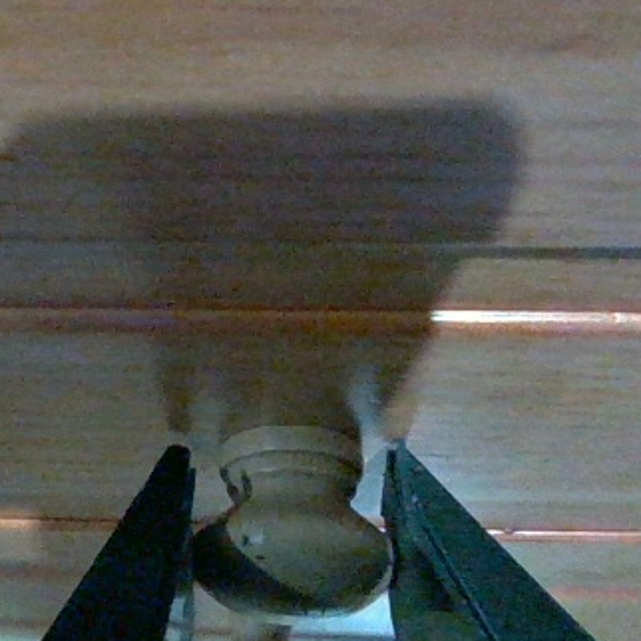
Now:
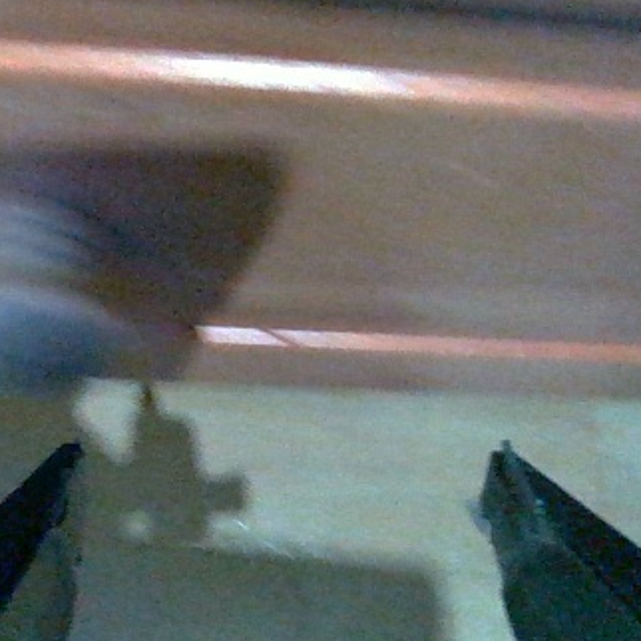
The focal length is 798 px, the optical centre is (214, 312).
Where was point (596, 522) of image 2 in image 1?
on the gripper
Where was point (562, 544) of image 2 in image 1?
on the gripper
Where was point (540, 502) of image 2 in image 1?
on the gripper
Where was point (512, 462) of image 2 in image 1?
on the gripper
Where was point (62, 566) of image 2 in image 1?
on the gripper
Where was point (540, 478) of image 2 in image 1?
on the gripper
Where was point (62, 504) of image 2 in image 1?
on the gripper
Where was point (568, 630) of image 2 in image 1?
on the gripper
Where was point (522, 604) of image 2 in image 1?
on the gripper
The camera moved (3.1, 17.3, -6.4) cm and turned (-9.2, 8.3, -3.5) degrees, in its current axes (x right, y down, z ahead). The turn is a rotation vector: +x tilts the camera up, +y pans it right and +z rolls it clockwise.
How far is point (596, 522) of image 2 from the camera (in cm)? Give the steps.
In image 1: it moves with the camera, so can't triangulate
Depth ≈ 8.6 cm
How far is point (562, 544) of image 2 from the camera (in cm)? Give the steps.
In image 1: it moves with the camera, so can't triangulate
Depth ≈ 8.3 cm
